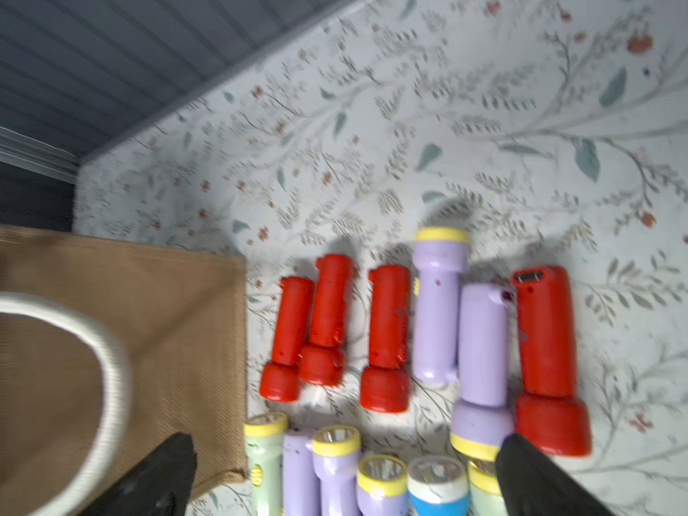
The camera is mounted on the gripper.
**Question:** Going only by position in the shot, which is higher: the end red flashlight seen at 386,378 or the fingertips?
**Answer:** the end red flashlight seen at 386,378

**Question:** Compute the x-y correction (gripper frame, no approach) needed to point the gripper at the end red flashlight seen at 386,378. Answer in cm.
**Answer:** 2.9 cm to the right; 10.8 cm down

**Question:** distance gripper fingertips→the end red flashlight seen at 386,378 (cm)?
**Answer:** approximately 18.2 cm

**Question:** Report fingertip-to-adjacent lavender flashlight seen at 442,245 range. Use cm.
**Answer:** approximately 19.4 cm

